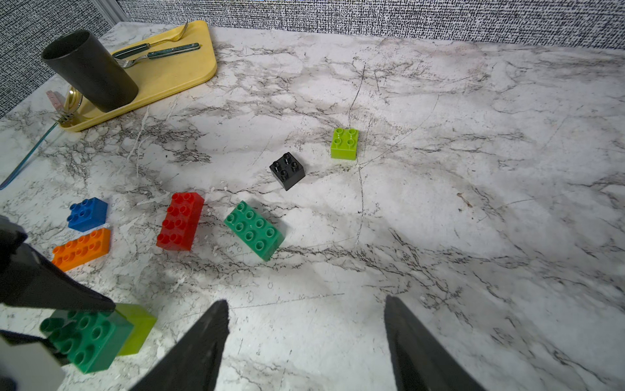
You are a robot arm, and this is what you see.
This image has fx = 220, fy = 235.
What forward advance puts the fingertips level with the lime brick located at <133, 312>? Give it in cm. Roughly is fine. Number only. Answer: 8
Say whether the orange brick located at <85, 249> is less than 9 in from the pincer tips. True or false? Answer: False.
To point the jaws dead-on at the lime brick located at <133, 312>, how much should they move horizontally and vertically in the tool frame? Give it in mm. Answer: left by 171, down by 111
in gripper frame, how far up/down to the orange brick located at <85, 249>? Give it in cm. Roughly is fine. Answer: down by 10
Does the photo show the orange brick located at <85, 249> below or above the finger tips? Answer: Above.
